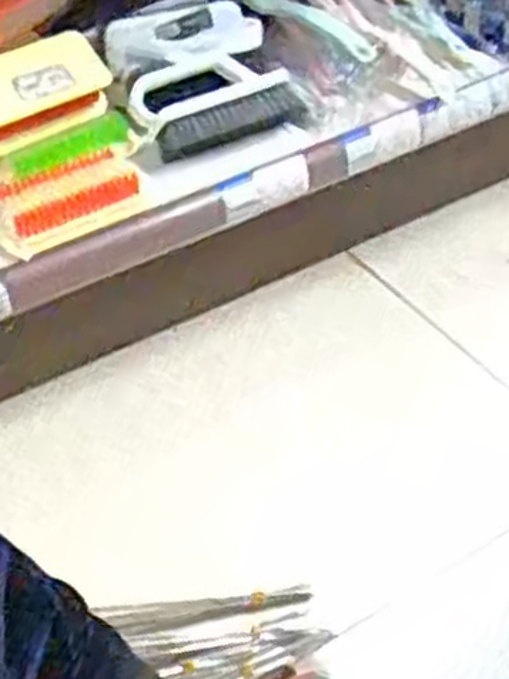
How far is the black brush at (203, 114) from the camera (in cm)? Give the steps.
Edges: (135, 124), (289, 72)
Actual size across the line of sight ~ 14.7 cm
Size in pixels = sqrt((289 - 135)**2 + (124 - 72)**2) = 163 px
Focal length ~ 1010 px
Depth = focal length * actual size / size in pixels = 1010 * 14.7 / 163 = 91.1 cm
